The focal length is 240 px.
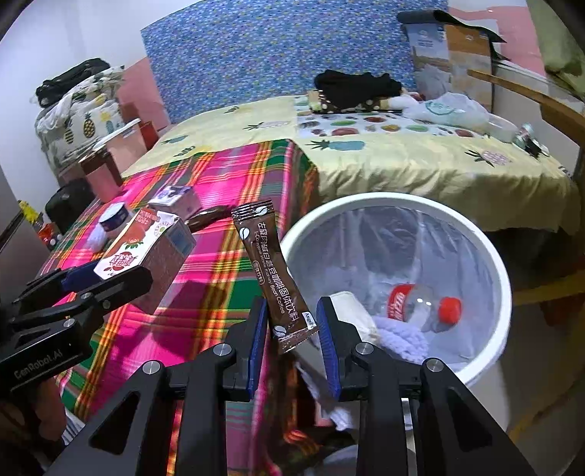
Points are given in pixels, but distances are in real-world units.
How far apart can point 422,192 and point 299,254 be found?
0.421 metres

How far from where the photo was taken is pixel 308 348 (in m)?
0.155

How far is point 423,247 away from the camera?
28.0 cm

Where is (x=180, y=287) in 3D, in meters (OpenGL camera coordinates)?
(-0.117, -0.051, -0.224)

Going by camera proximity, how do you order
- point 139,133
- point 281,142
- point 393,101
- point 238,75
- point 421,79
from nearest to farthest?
point 281,142 < point 393,101 < point 421,79 < point 139,133 < point 238,75

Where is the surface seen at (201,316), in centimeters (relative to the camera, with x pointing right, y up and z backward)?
(-8.2, -7.1, -19.5)

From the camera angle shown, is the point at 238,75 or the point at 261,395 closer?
the point at 261,395

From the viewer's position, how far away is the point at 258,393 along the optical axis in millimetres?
144

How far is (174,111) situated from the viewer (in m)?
1.295

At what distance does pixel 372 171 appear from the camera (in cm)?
51.4

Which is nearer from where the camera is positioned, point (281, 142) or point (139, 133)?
point (281, 142)

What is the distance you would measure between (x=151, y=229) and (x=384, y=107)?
41.45 inches

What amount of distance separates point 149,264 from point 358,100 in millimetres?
1045

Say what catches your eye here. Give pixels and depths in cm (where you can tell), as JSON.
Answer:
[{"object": "brown sachet", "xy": [274, 274], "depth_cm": 12.6}, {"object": "clear bottle", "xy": [417, 301]}, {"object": "round white bin", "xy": [486, 260], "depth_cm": 18.7}]

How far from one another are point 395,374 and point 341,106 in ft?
3.482

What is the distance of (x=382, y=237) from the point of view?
1.010ft

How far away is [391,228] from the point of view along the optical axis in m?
0.297

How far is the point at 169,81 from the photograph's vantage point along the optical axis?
3.752 feet
